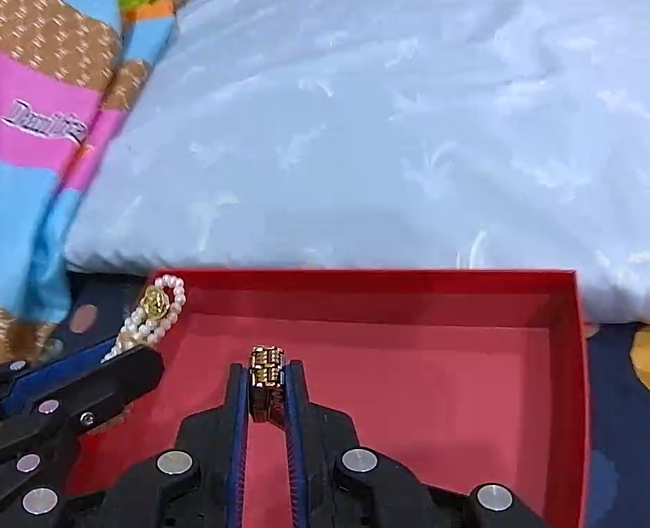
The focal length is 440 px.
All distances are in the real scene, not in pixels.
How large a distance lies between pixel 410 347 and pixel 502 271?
67 millimetres

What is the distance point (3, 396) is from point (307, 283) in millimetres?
156

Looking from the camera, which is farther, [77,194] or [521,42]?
[77,194]

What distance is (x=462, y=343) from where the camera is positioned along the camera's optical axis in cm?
22.2

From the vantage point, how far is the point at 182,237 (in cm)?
28.9

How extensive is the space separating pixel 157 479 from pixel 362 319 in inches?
7.18

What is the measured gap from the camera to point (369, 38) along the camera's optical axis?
396mm

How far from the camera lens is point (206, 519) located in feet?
0.206

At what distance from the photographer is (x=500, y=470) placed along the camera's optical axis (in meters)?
0.178

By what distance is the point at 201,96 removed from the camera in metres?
0.409

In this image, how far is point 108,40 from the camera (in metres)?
0.453

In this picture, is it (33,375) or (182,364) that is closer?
(33,375)

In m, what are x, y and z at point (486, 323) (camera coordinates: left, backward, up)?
(-0.086, -0.219, -0.031)

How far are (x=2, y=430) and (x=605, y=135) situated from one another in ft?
1.122

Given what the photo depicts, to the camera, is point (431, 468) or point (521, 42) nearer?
point (431, 468)

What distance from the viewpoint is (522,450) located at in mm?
181

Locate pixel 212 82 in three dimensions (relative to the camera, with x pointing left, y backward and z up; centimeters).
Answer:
(11.5, -42.6, 19.5)
